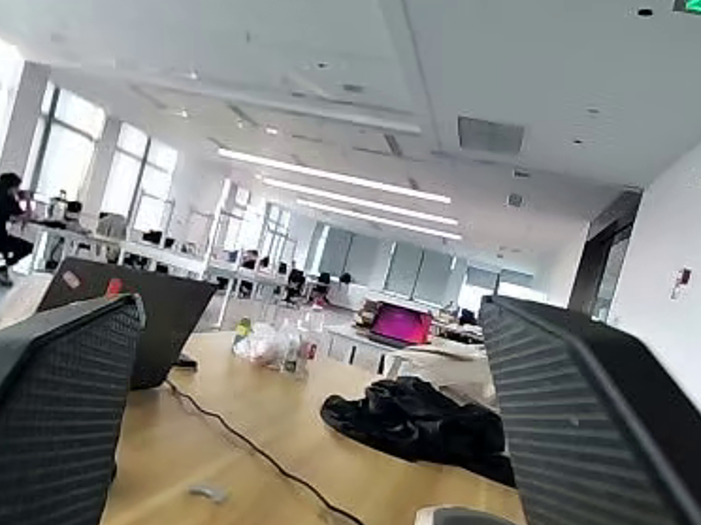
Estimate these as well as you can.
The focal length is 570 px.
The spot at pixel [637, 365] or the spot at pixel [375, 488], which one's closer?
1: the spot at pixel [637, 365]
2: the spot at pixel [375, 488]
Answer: 1: the spot at pixel [637, 365]
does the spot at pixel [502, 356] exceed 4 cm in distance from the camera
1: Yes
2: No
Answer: 1: Yes
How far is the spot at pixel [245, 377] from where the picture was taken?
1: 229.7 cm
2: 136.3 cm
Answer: 2: 136.3 cm
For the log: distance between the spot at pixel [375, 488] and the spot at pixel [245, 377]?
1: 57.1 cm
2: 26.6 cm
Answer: 1: 57.1 cm
